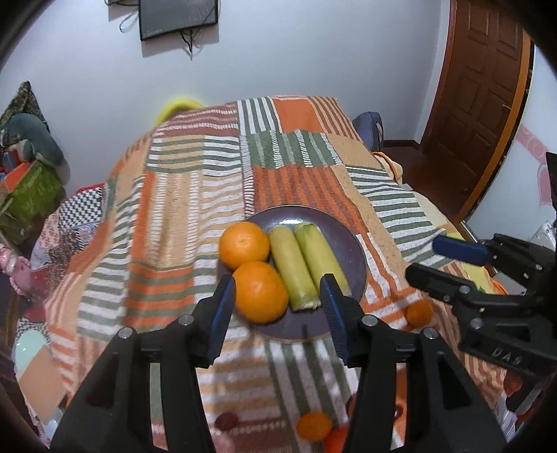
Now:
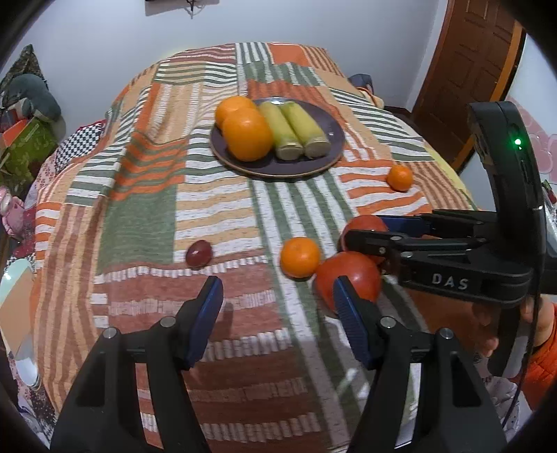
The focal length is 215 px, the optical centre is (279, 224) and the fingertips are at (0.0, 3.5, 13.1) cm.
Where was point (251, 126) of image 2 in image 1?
[263, 292]
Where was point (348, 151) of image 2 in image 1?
[370, 287]
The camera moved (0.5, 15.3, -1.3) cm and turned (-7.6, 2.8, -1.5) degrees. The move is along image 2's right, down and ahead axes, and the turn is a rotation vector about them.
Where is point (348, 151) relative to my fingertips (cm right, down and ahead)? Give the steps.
Same point in image 1: (370, 287)
Lens distortion: too large to triangulate
Depth ≈ 27.7 cm
Right of the camera ≈ 9.7 cm
Down from the camera ≈ -10.3 cm
From the fingertips = (right, down, depth) - fingertips = (9.7, -10.3, 27.7) - (0.0, 3.5, 13.1) = (9.7, -13.8, 14.6) cm
Is that point where the fingertips would close? no
